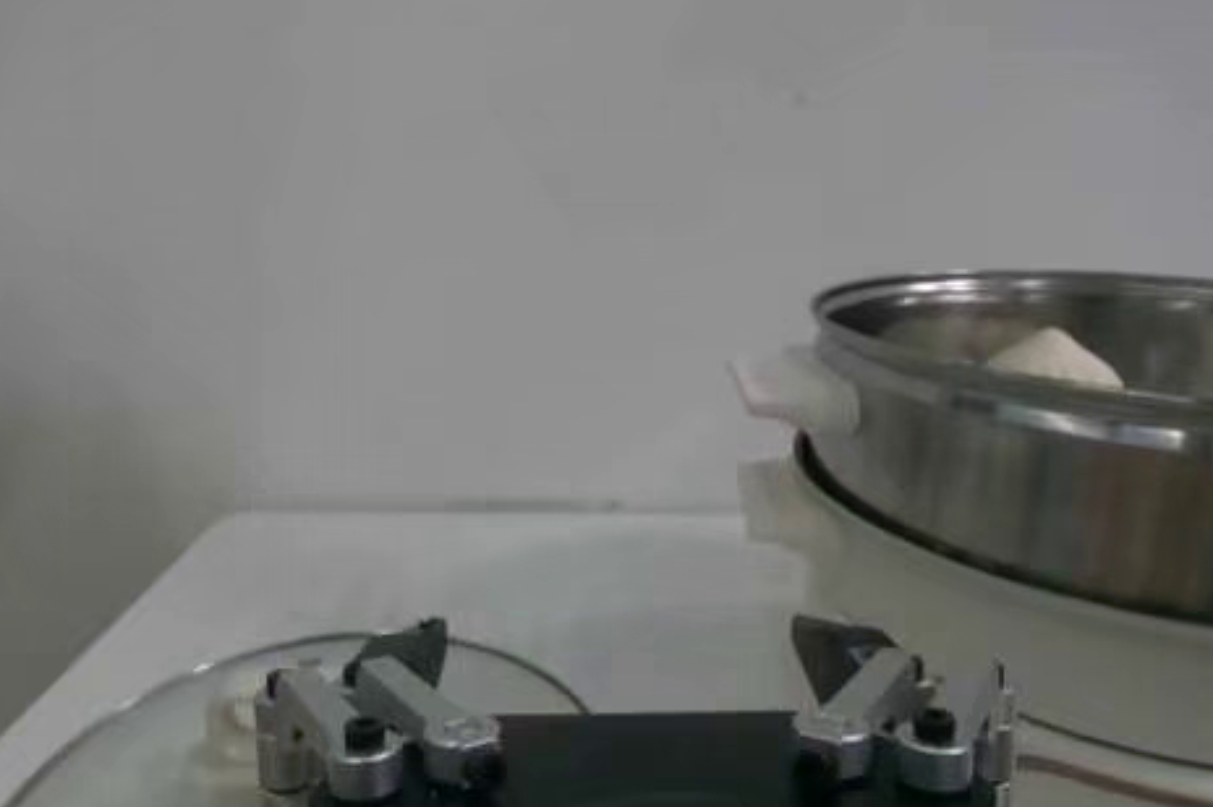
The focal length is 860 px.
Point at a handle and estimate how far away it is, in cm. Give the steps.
Pixel: (793, 390)
Edge pixels: (738, 389), (853, 389)
Span in pixels = 853 - 738 = 115 px
Actual span ≈ 4.6 cm
Distance from the camera = focal length × actual span / span in pixels = 860 × 4.6 / 115 = 34.4 cm
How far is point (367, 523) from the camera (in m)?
0.694
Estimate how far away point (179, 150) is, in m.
0.642
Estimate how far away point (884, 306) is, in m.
0.462
